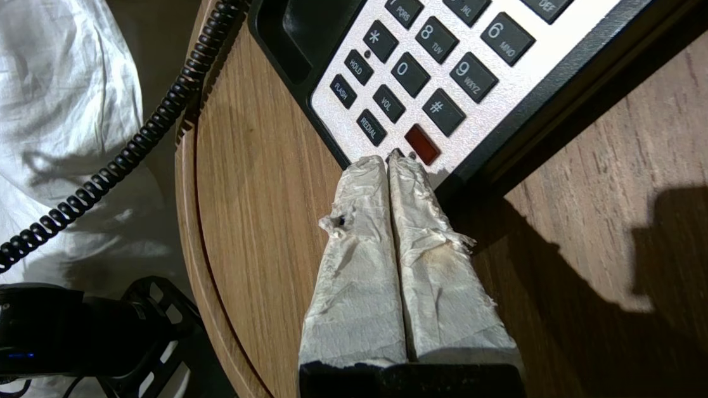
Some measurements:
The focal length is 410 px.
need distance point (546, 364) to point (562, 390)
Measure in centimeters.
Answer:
1.1 cm
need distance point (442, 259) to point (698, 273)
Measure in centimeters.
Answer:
10.4 cm
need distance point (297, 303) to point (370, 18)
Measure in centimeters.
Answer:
16.1 cm
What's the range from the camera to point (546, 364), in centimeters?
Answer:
16.5 cm
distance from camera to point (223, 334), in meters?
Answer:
0.276 m
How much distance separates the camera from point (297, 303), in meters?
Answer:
0.243 m
